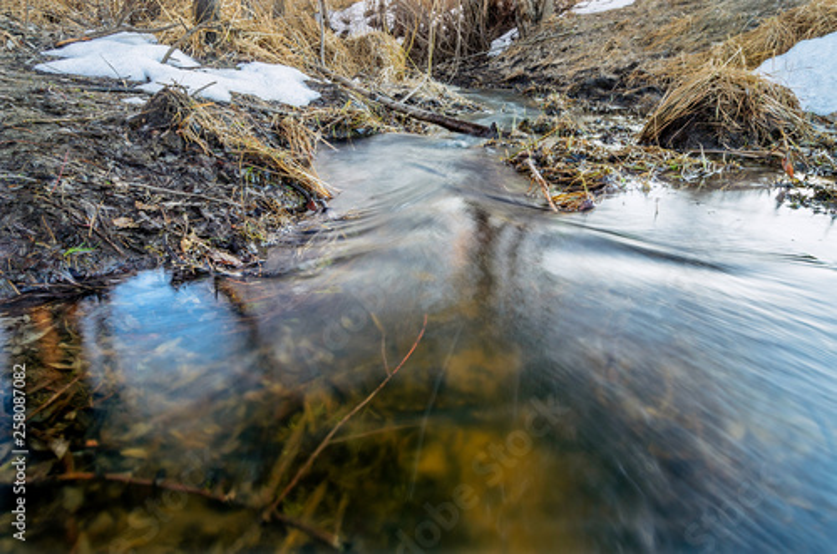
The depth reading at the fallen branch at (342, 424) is 2.4 feet.
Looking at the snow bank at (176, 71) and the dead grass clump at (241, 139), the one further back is the snow bank.
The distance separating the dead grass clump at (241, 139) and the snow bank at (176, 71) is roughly 2.5 feet.
